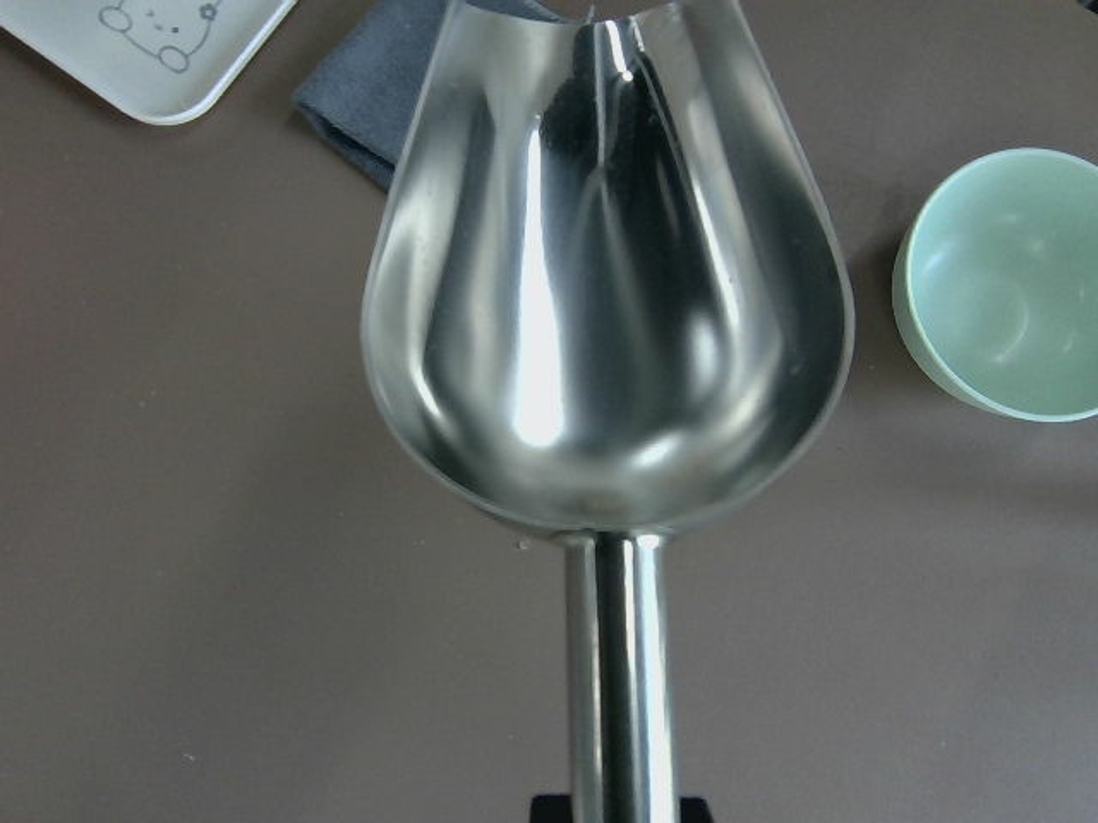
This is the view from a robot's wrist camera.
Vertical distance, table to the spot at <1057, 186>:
1.9 in
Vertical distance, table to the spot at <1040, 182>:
1.9 in
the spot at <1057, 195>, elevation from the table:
1.7 in
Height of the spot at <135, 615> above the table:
0.0 in
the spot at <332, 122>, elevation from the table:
0.6 in
